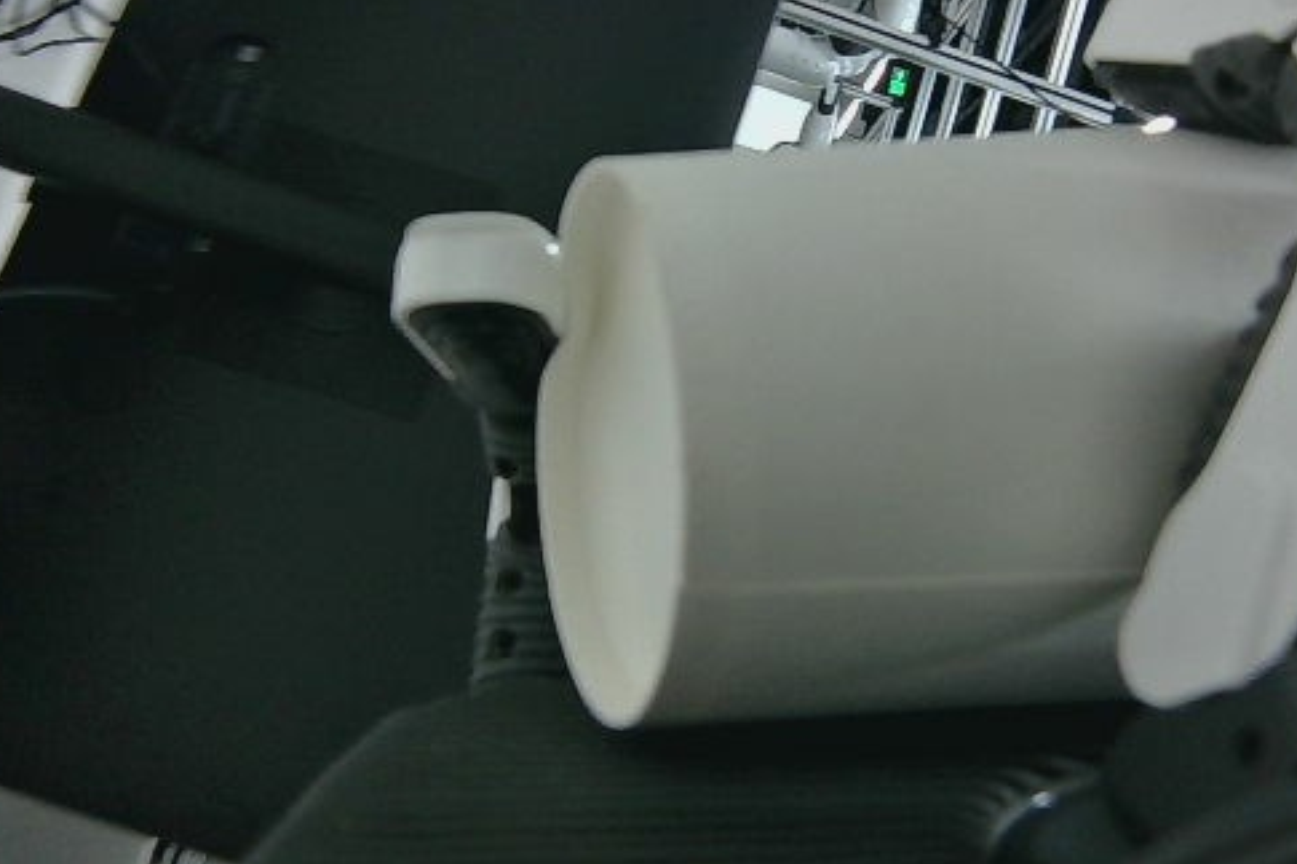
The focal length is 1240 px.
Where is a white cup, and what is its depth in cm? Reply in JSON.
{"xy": [870, 394], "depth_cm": 11.0}
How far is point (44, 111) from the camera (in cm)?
51.5
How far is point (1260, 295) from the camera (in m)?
0.114
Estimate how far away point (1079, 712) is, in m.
0.120
